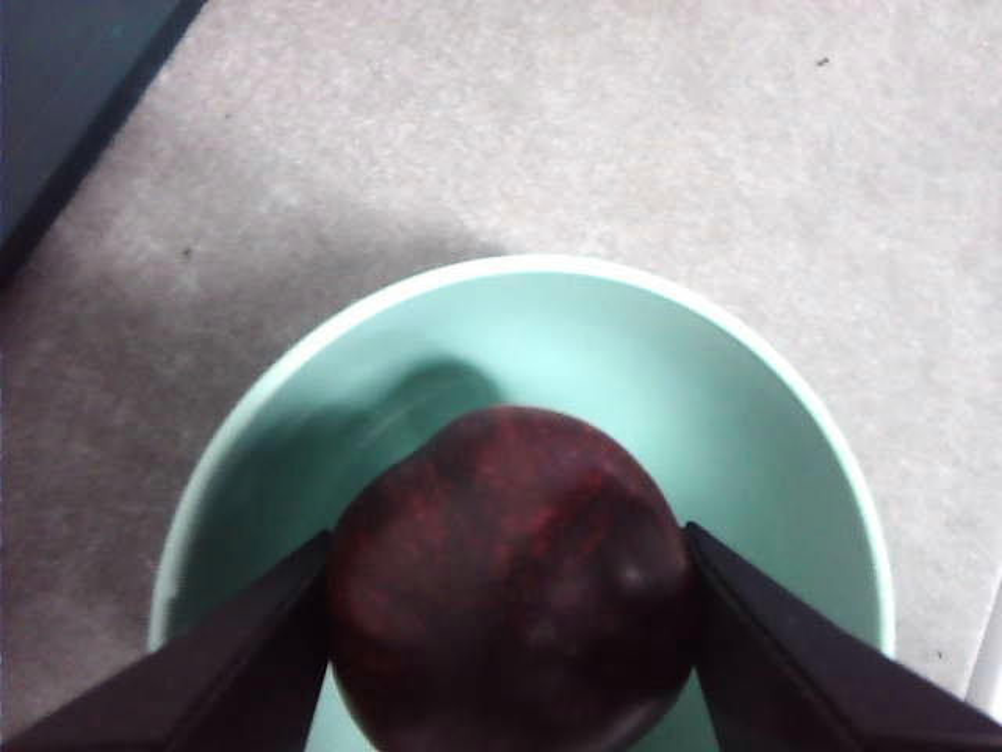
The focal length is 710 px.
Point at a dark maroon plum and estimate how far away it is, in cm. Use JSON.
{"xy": [509, 572], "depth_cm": 8.8}
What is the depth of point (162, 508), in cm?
15.6
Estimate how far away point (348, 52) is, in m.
0.178
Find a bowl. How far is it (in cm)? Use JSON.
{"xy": [603, 343], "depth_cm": 14.7}
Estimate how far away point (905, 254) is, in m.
0.203
